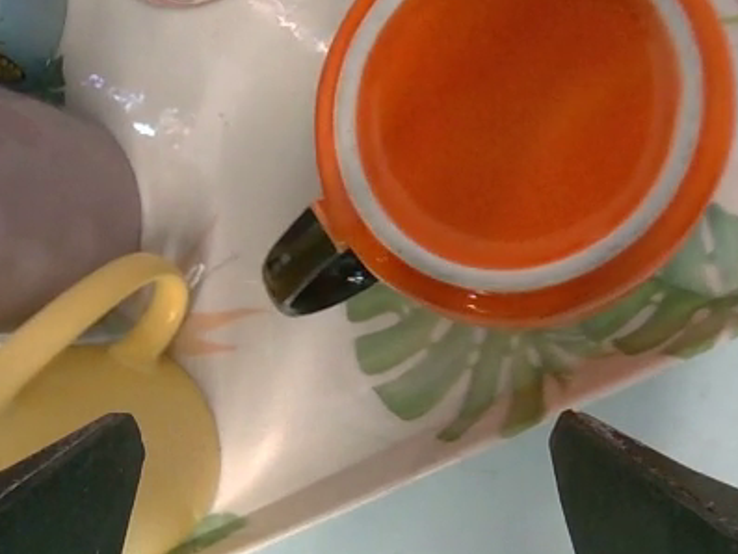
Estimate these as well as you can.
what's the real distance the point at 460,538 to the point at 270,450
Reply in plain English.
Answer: A straight line from the point at 460,538 to the point at 270,450 would be 0.070 m long.
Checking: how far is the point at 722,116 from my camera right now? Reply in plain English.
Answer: Along the camera's viewing axis, the point at 722,116 is 0.133 m out.
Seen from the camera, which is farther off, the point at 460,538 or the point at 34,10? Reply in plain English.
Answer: As for the point at 460,538 and the point at 34,10, the farther away is the point at 34,10.
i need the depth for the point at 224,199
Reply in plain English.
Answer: Measured from the camera, the point at 224,199 is 0.254 m away.
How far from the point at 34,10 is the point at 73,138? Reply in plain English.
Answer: From the point at 73,138 to the point at 34,10 it is 0.056 m.
